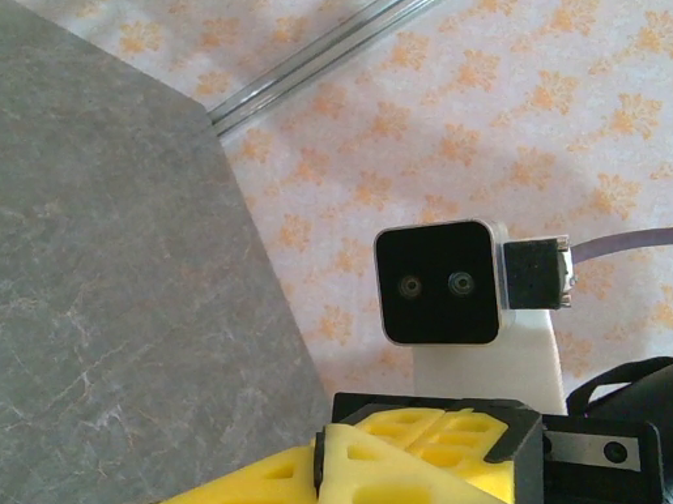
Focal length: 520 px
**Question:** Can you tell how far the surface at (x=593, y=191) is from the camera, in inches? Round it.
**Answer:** Approximately 24 inches.

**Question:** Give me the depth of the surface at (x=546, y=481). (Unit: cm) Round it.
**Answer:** Roughly 16 centimetres from the viewpoint.

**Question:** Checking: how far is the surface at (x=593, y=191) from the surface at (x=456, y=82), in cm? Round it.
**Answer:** 21 centimetres or so.

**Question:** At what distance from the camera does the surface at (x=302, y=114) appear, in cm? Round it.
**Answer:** 73 centimetres, roughly.

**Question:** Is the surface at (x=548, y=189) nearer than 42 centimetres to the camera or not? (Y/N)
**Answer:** N

